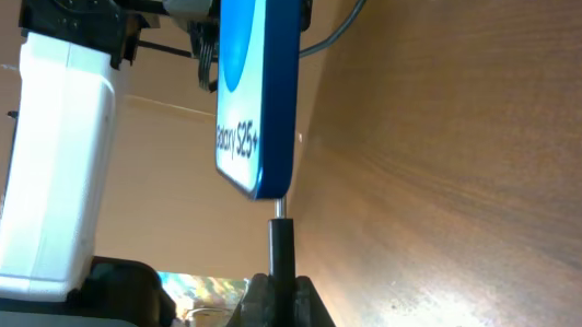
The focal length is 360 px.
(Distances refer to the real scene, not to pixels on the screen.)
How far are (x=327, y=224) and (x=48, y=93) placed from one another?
53.2 cm

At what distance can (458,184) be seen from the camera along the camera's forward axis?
38.8 centimetres

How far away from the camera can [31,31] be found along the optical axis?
214mm

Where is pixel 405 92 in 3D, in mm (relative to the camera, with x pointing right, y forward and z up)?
(167, 517, 104)

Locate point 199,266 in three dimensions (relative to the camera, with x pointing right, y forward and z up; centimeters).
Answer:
(-23.0, 89.2, -25.9)

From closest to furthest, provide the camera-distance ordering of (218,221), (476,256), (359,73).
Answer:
(476,256) < (359,73) < (218,221)

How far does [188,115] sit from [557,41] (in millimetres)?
678

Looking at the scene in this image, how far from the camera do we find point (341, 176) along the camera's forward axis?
66.2 centimetres

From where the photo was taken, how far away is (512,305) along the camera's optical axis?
306mm

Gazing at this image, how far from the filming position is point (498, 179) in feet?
1.123

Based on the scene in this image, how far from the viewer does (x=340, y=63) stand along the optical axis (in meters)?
0.768

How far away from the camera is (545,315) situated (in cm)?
27.9

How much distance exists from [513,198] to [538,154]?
0.044 meters

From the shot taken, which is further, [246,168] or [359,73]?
[359,73]

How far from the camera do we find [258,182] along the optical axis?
0.074 m

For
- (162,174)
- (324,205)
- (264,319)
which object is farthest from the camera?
(162,174)

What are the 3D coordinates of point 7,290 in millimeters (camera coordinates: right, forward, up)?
(-197, 244, -88)

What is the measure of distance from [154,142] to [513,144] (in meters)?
0.696

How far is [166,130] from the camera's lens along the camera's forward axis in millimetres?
799

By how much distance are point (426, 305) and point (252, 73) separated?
1.325 ft

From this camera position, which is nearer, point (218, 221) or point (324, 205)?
point (324, 205)

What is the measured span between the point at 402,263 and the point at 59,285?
1.215 ft

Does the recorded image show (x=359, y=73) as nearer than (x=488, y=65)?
No
